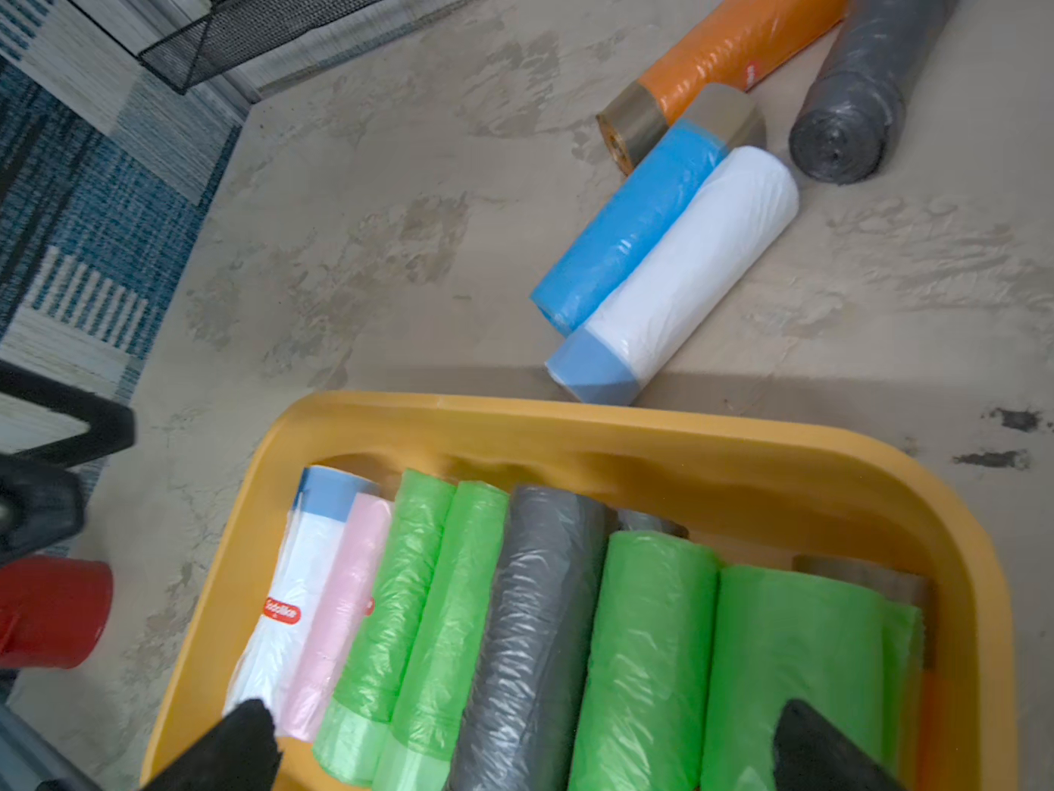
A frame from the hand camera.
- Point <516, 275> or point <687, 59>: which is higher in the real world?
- point <687, 59>
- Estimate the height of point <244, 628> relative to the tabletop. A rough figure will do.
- 5cm
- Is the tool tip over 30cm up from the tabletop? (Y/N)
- N
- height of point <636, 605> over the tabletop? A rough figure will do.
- 8cm
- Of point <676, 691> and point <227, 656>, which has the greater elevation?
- point <676, 691>
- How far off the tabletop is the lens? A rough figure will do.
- 26cm
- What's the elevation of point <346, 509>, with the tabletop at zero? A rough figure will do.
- 4cm
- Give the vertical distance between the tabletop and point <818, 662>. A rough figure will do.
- 9cm
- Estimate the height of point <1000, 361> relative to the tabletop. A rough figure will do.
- 0cm
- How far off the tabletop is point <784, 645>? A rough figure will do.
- 9cm
